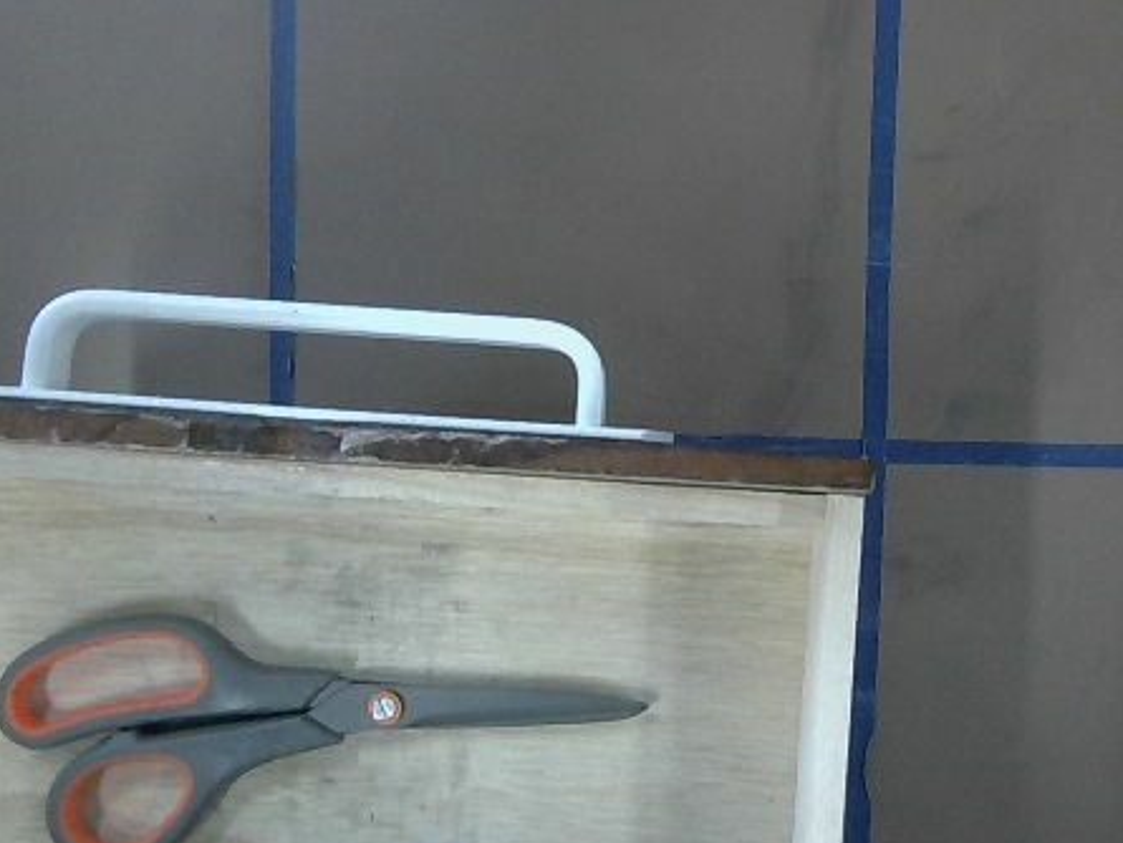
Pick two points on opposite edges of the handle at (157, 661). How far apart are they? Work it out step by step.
Physical size ≈ 3.2 cm
Edge pixels: (151, 616), (167, 721)
Size in pixels = √((167 − 151)² + (721 − 616)²) = 106 px
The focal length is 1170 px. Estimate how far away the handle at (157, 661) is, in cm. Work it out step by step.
Distance = focal length × physical size / size in pixels = 1170 × 3.2 / 106 = 35.3 cm
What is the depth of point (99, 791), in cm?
36.6
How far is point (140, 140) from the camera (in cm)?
47.3
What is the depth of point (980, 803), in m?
0.493
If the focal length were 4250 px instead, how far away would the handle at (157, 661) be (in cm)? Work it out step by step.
Distance = focal length × physical size / size in pixels = 4250 × 3.2 / 106 = 128.3 cm
